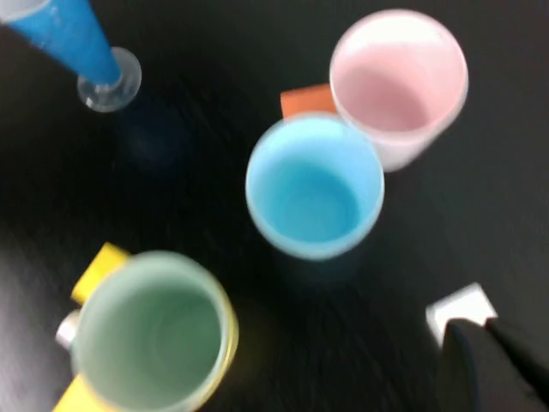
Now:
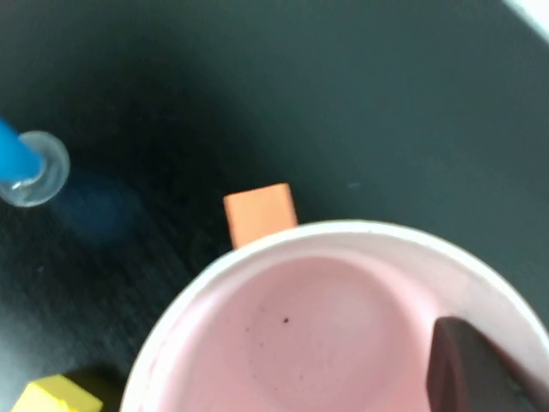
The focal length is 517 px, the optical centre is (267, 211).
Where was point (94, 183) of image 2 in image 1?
[160, 97]
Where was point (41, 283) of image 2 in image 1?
[112, 178]
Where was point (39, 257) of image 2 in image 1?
[111, 157]
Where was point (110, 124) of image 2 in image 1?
[175, 48]
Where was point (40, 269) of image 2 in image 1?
[112, 166]
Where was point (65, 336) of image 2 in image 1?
[132, 222]
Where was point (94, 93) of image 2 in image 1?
[163, 21]
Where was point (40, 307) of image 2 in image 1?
[111, 198]
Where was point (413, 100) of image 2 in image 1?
hidden
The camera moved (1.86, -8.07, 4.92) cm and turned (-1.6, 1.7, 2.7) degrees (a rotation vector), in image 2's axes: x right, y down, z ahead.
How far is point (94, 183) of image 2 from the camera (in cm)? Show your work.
In image 1: (160, 97)
Lens distortion: small
With the camera's turn undone = (160, 97) rotated by (1.6, -1.7, -2.7) degrees = (137, 87)
Shift in y = 87 - 183 = -96 px
Pixels from centre = 87 - 211 = -124 px
Depth = (focal length * move down - pixels from centre * move ahead) / shift = (517 * (-8.07) - (-124) * 4.92) / (-96) = (-4172.19 - (-610.08)) / (-96) = -3562.11 / (-96) = 37.1 cm
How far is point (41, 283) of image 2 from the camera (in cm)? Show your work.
In image 1: (112, 178)
Lens distortion: small
With the camera's turn undone = (112, 178) rotated by (1.6, -1.7, -2.7) degrees = (93, 171)
Shift in y = 171 - 283 = -112 px
Pixels from centre = 171 - 211 = -40 px
Depth = (focal length * move down - pixels from centre * move ahead) / shift = (517 * (-8.07) - (-40) * 4.92) / (-112) = (-4172.19 - (-196.8)) / (-112) = -3975.39 / (-112) = 35.5 cm
